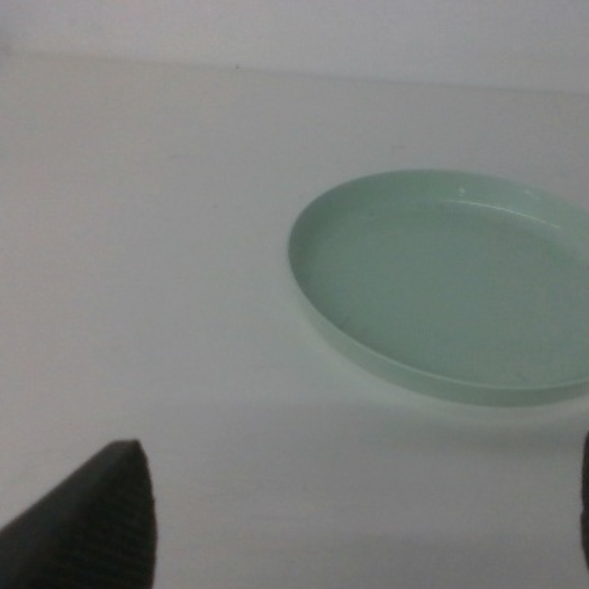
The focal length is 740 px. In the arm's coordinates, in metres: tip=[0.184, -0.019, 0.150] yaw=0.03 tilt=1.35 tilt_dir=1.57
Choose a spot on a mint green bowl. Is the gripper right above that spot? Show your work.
Mint green bowl: pixel (473, 282)
Spot straight below the gripper: below the picture
Gap right in the picture ≈ 0.072 m
Gap up in the picture ≈ 0.236 m
Picture right, in the arm's axes = (cos(yaw), sin(yaw)) = (cos(0.03), sin(0.03)) = (1.000, 0.030)
Picture up, in the arm's axes = (-sin(yaw), cos(yaw)) = (-0.030, 1.000)
Move = gap right × picture right + gap up × picture up = 0.072 × (1.000, 0.030) + 0.236 × (-0.030, 1.000) = (0.065, 0.238) m
Goal = tip + move = (0.184, -0.019) + (0.065, 0.238) = (0.249, 0.219) m
Distance to move = √(0.065² + 0.238²) = 0.247 m
Lined up (within 0.02 m)? 0.247 ≥ 0.02, so no
